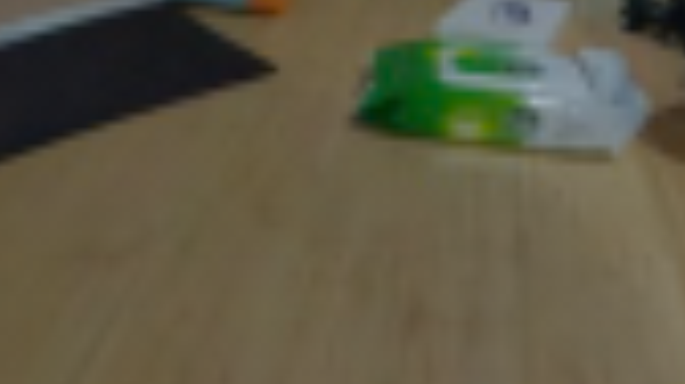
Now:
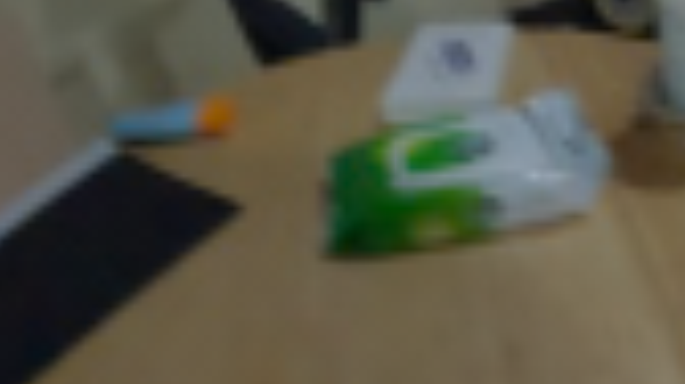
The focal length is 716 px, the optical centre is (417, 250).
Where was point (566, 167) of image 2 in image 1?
[607, 109]
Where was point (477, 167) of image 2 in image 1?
[523, 83]
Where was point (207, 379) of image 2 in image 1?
[205, 188]
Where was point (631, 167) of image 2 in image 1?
[663, 140]
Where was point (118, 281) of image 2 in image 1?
[135, 95]
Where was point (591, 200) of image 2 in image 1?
[623, 146]
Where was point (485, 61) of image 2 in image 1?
[541, 20]
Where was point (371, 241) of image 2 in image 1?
[401, 119]
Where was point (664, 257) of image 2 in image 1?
[683, 210]
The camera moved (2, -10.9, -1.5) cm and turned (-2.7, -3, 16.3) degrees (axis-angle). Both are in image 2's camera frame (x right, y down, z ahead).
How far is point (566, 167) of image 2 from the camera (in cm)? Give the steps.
In image 1: (607, 109)
Lens distortion: too large to triangulate
Depth by eye ≈ 51.1 cm
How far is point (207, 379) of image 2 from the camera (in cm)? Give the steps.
In image 1: (205, 188)
Lens distortion: too large to triangulate
Depth by eye ≈ 45.2 cm
